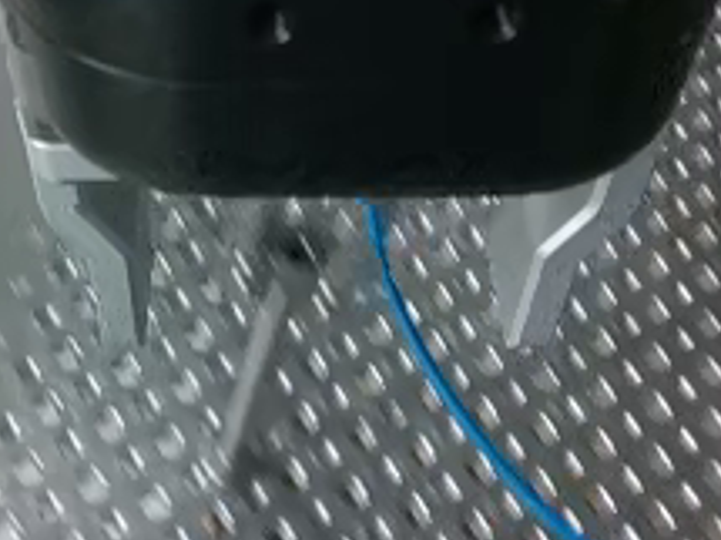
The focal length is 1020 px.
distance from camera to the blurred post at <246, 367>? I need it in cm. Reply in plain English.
The camera sees the blurred post at <246, 367> at a depth of 33.5 cm.
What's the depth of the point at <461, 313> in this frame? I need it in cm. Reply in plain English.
The distance from the camera to the point at <461, 313> is 36.3 cm.
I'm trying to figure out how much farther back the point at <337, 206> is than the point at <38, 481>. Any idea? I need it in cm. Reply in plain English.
Relative to the point at <38, 481>, the point at <337, 206> is further back by 7.0 cm.
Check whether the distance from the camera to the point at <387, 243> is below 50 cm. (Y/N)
Y
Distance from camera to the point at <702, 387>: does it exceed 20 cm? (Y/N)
Y
